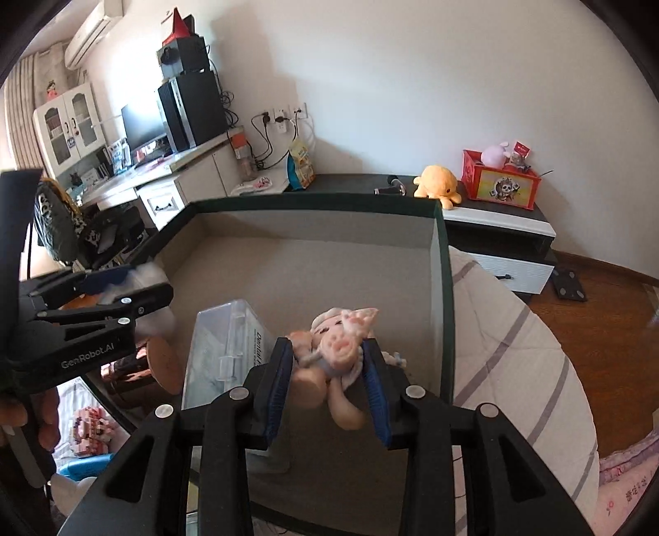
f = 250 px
* **proximity winner the spot at (x=365, y=102) vs the spot at (x=223, y=320):** The spot at (x=223, y=320)
* **direct distance the spot at (x=375, y=332)–the spot at (x=428, y=194):** 86.5 cm
* **the spot at (x=375, y=332) distance to camera:** 17.6 cm
* **camera depth of the spot at (x=428, y=194):** 87.2 cm
* **depth at the spot at (x=304, y=159):** 108.1 cm
* **the spot at (x=304, y=159) / the spot at (x=223, y=320) distance:** 112.4 cm
